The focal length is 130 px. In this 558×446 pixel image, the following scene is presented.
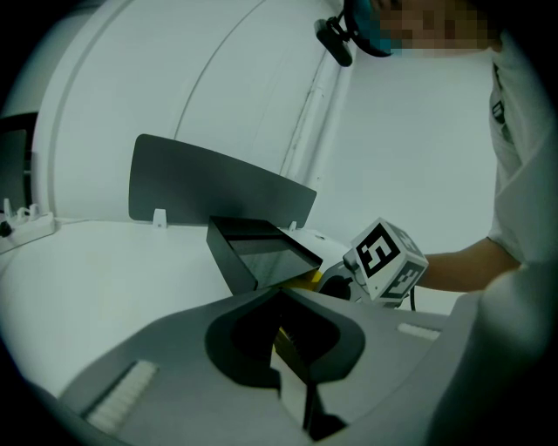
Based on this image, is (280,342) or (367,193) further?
(367,193)

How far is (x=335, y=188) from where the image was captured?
873mm

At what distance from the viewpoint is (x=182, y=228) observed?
365mm

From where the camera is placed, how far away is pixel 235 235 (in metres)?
0.292

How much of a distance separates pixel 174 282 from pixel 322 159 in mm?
868

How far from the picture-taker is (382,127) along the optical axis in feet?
2.094

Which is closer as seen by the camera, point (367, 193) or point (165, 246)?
point (165, 246)

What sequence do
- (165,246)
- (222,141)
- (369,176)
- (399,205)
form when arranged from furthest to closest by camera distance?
(369,176)
(399,205)
(222,141)
(165,246)

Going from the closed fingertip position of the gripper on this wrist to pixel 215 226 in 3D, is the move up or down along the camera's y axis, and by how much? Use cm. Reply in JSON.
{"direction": "up", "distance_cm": 4.4}

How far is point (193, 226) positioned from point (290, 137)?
2.093 ft

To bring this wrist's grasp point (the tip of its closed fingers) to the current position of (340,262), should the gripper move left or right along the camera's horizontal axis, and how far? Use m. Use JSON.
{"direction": "right", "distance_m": 0.103}

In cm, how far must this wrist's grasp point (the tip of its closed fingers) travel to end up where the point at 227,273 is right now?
17.7

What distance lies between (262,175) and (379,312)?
0.502 meters

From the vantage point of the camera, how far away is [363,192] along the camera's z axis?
0.755m

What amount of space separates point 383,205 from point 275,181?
0.672 m

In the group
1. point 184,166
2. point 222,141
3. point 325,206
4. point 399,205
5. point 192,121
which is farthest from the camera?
point 325,206

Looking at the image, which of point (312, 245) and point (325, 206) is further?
point (325, 206)

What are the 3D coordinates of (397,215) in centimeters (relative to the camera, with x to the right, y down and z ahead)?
(69.8, -4.3, 63.3)

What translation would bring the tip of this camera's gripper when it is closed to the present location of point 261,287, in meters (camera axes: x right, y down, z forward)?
(-0.035, 0.045, 0.076)

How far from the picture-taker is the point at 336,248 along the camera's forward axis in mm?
710

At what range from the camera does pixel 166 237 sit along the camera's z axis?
29.1cm

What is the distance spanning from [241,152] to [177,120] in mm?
276

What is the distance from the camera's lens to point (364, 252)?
155 mm

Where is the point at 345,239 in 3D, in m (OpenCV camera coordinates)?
(0.441, 0.111, 0.828)

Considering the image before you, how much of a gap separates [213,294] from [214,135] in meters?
0.524

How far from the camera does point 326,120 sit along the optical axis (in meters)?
0.721

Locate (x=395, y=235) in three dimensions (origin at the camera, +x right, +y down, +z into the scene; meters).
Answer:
(0.127, 0.014, 0.118)
